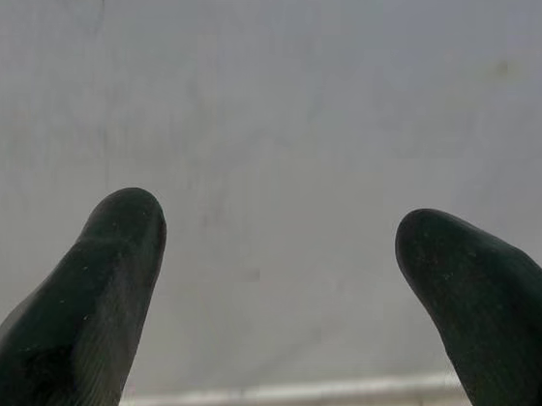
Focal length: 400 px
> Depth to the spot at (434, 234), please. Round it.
In camera coordinates, the spot at (434, 234) has a depth of 9 cm.
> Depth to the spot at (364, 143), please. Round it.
In camera coordinates, the spot at (364, 143) has a depth of 30 cm.
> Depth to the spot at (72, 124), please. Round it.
In camera coordinates, the spot at (72, 124) has a depth of 26 cm.
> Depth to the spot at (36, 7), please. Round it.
In camera coordinates, the spot at (36, 7) has a depth of 21 cm.
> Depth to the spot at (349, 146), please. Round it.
In camera coordinates, the spot at (349, 146) has a depth of 30 cm.
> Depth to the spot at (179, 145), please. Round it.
In camera coordinates, the spot at (179, 145) has a depth of 29 cm.
